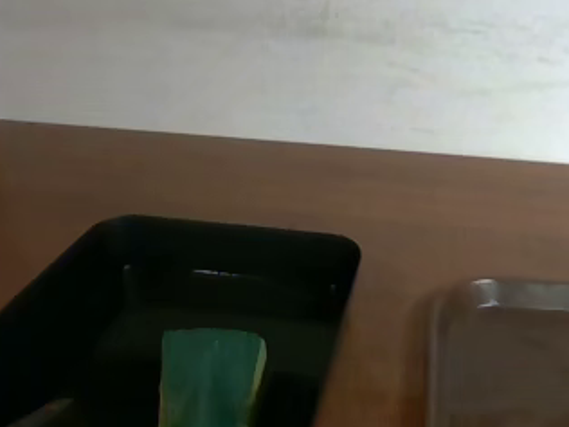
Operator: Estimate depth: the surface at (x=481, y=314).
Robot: approximately 372 millimetres
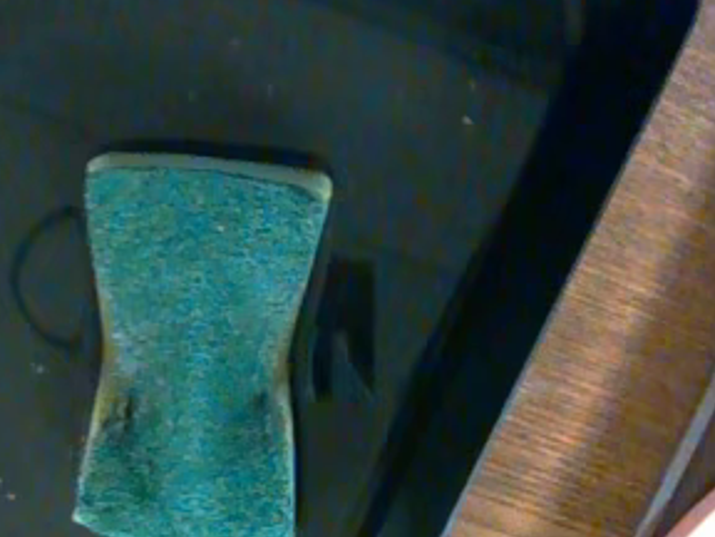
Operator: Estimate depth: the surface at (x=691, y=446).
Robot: approximately 230 millimetres
